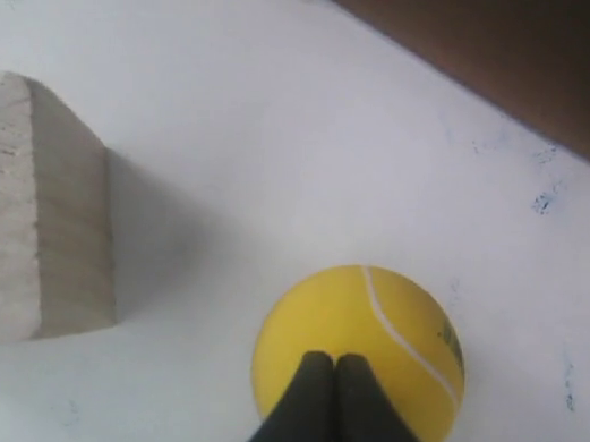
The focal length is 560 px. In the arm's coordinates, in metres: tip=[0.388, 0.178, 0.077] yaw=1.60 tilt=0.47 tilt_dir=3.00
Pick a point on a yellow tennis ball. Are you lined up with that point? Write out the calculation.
Yellow tennis ball: at (370, 312)
Spot straight below the gripper: (312, 364)
Error right in the image ≈ 0.009 m
Error up in the image ≈ 0.019 m
Image right, in the arm's axes = (cos(yaw), sin(yaw)) = (cos(1.60), sin(1.60)) = (-0.029, 1.000)
Image up, in the arm's axes = (-sin(yaw), cos(yaw)) = (-1.000, -0.029)
Move = error right × image right + error up × image up = 0.009 × (-0.029, 1.000) + 0.019 × (-1.000, -0.029) = (-0.019, 0.008) m
Goal = tip + move = (0.388, 0.178) + (-0.019, 0.008) = (0.369, 0.186) m
Length of the move = √((-0.019)² + 0.008²) = 0.021 m
Lined up (within 0.02 m)? 0.021 ≥ 0.02, so no
